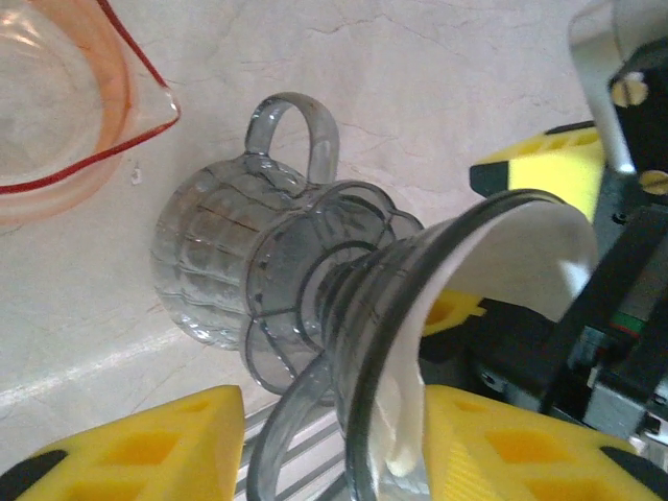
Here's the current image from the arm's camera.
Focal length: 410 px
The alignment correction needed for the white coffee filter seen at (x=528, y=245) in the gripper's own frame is six centimetres right and two centimetres up.
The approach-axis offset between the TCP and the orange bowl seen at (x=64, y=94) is thirteen centimetres.
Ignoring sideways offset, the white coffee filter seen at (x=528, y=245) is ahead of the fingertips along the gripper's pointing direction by four centimetres.
